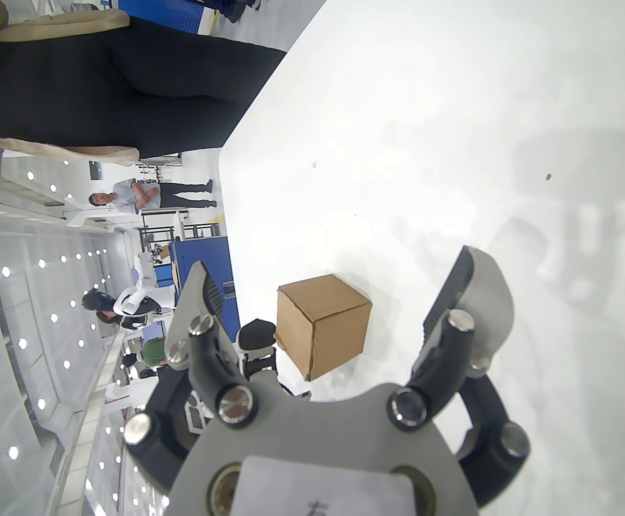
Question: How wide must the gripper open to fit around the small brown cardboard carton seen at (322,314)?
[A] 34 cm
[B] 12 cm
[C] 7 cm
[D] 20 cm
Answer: B

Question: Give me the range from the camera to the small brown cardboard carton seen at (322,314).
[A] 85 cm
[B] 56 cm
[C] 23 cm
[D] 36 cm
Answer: C

